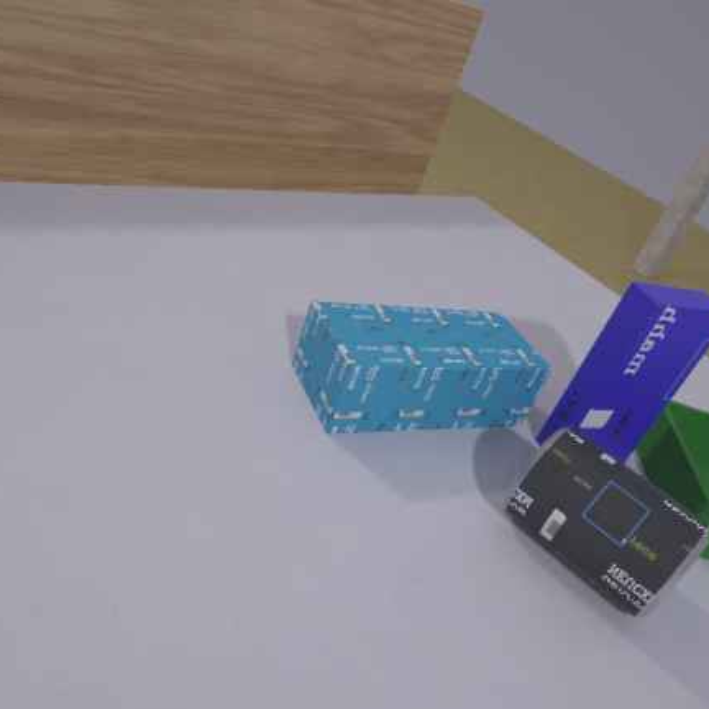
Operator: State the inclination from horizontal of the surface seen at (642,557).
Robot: 62 degrees
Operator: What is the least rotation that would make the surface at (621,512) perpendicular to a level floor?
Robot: 49 degrees
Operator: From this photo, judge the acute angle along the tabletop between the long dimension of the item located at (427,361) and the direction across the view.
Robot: 23 degrees
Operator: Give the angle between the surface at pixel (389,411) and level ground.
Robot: 90 degrees
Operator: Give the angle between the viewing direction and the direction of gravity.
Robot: 59 degrees
